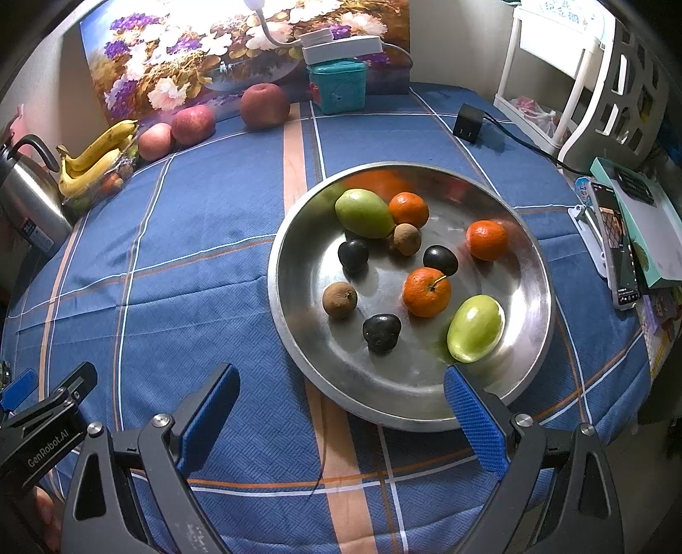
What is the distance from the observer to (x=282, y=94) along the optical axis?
0.962 feet

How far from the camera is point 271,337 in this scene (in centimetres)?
19.4

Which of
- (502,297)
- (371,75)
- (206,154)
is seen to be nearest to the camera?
(502,297)

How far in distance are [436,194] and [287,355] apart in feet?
0.669

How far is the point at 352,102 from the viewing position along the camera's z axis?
32.5 cm

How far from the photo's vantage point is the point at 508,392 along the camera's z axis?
0.137 meters

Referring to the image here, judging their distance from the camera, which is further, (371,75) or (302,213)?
(371,75)

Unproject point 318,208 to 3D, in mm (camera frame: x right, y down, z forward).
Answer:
(-19, -73, 217)

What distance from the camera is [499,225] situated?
0.192 meters

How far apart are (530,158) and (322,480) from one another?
1.598 feet

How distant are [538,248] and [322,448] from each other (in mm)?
239

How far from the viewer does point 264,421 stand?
167 mm

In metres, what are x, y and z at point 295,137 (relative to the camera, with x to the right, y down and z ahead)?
(-0.060, -0.210, 0.306)

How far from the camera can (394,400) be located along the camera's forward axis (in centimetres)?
15.9

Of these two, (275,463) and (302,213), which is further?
(302,213)

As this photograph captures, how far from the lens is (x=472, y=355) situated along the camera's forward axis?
15.6cm

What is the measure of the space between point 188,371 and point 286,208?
17.9cm

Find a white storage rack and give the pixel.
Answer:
(567, 81)
